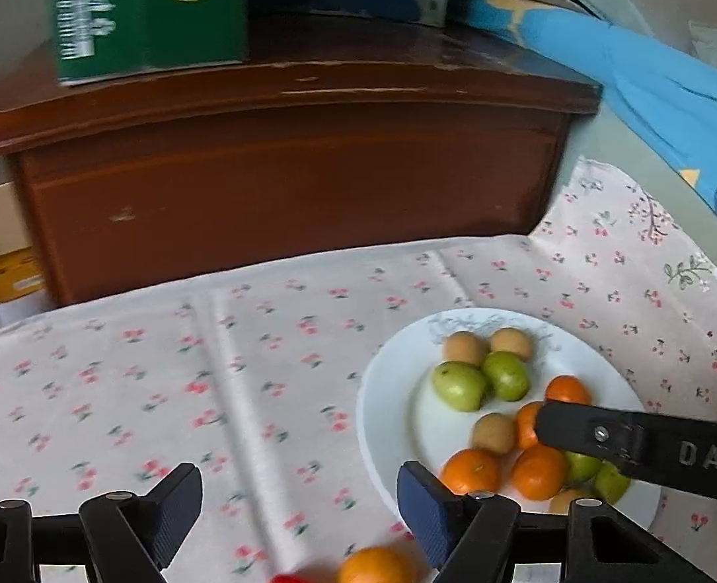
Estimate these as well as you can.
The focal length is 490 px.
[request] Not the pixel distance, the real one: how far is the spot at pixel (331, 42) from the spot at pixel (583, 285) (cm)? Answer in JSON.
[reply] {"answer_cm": 29.7}
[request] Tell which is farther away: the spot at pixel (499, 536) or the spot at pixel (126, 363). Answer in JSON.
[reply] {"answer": "spot at pixel (126, 363)"}
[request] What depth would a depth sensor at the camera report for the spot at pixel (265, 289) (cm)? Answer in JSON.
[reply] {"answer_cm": 36.8}
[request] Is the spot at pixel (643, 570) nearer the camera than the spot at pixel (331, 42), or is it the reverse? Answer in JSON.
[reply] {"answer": "spot at pixel (643, 570)"}
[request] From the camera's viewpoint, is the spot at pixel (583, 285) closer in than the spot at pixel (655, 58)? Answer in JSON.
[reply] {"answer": false}
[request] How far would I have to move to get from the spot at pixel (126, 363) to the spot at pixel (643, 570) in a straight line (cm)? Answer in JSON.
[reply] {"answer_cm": 31.2}
